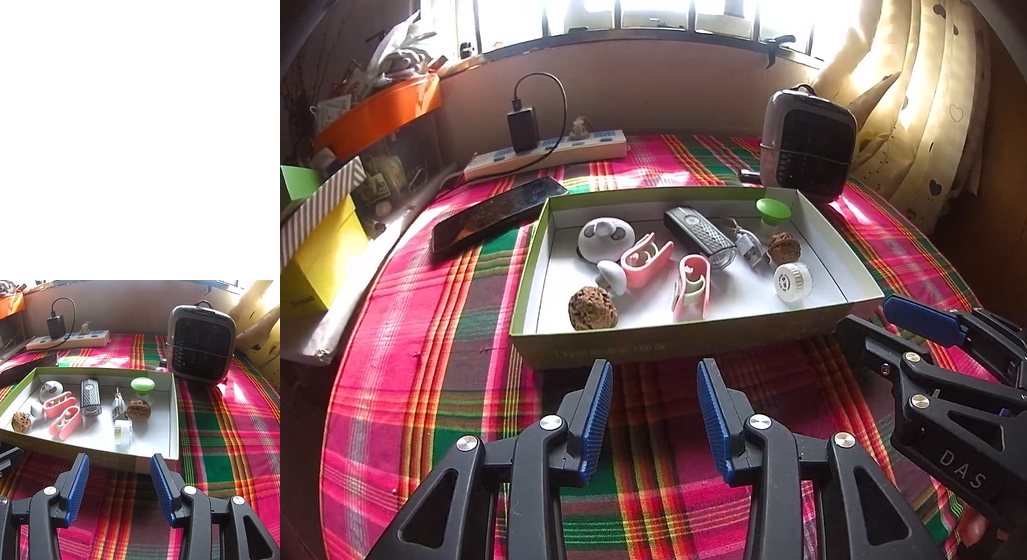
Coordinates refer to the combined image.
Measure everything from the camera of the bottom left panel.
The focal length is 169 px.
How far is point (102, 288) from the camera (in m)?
0.44
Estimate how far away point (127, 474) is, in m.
0.17
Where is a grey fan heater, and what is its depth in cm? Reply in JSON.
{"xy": [201, 346], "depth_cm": 22.6}
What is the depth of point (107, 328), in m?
0.53
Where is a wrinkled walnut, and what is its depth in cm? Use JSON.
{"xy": [21, 422], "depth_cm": 19.3}
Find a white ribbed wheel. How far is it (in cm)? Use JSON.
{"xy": [123, 432], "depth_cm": 17.4}
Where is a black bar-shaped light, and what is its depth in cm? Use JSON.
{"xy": [90, 396], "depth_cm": 22.2}
